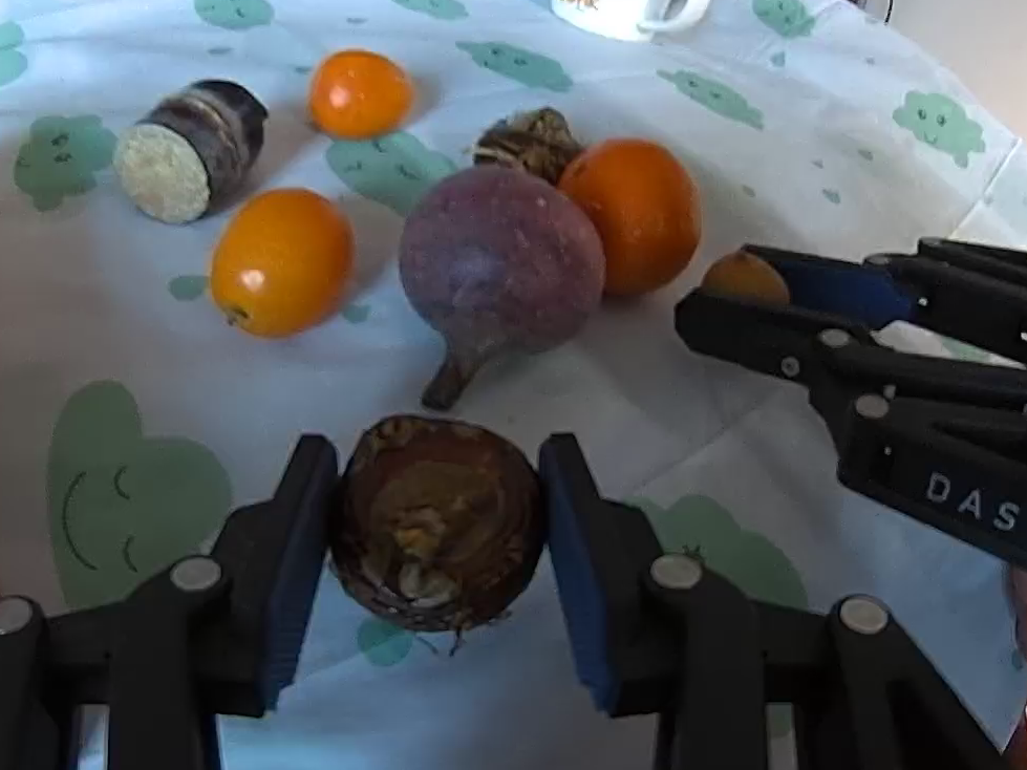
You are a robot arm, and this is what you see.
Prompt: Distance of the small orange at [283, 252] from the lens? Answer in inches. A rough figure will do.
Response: Estimated at 6 inches.

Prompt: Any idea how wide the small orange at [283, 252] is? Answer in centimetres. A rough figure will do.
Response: About 3 centimetres across.

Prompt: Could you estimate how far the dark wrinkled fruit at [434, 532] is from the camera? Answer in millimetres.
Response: 97 millimetres from the camera.

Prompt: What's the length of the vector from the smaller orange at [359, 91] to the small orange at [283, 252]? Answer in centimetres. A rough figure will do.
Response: About 10 centimetres, straight-line.

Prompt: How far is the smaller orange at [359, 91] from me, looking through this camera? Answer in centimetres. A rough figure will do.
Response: I'd say 23 centimetres.

